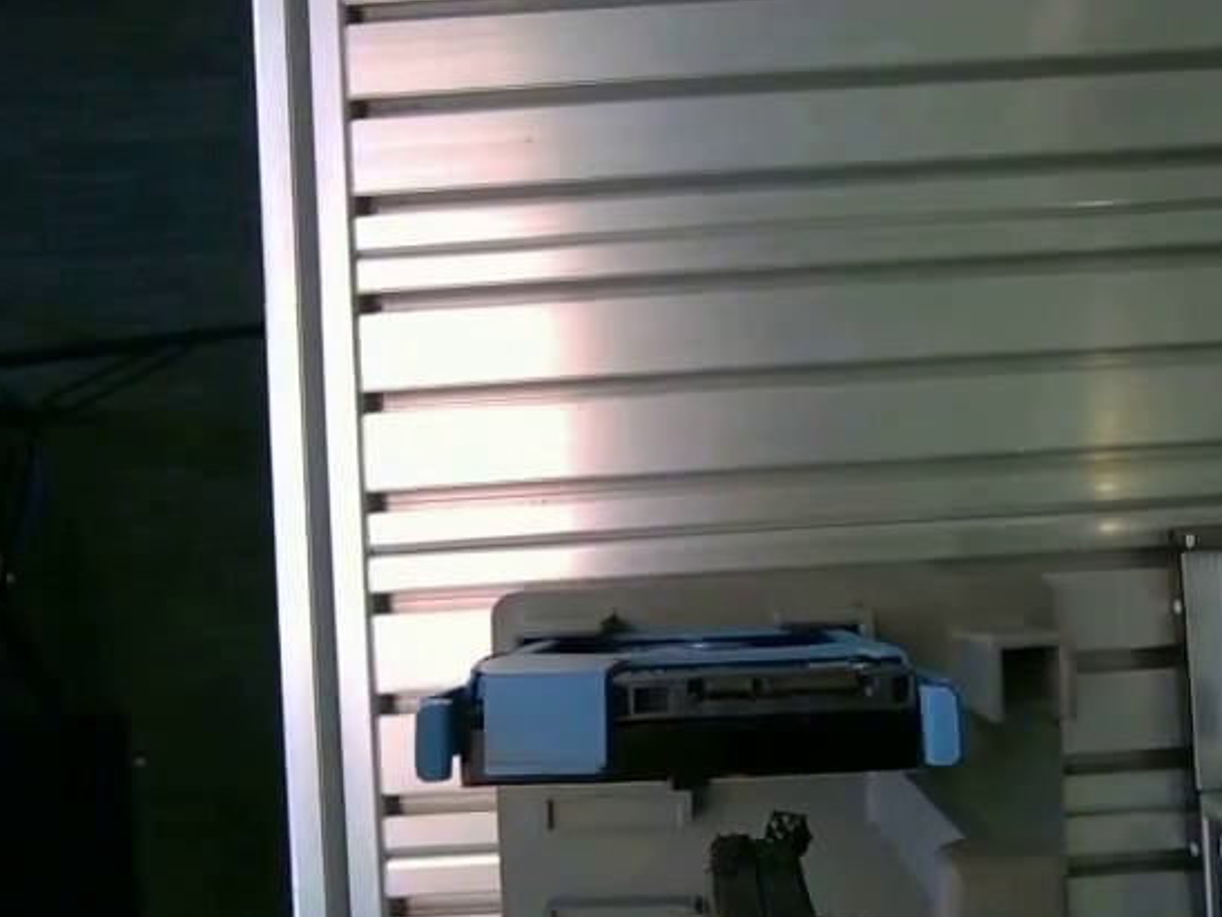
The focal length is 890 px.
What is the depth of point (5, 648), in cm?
116.9
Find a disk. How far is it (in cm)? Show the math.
Pixel: (703, 706)
Endpoints: (415, 722), (957, 699)
Size in the image = sqrt((957 - 415)^2 + (722 - 699)^2) = 542 px
Real size ≈ 11.2 cm
Depth = focal length * real size / size in the image = 890 * 11.2 / 542 = 18.4 cm
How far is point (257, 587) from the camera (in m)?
1.174
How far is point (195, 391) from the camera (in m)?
1.187
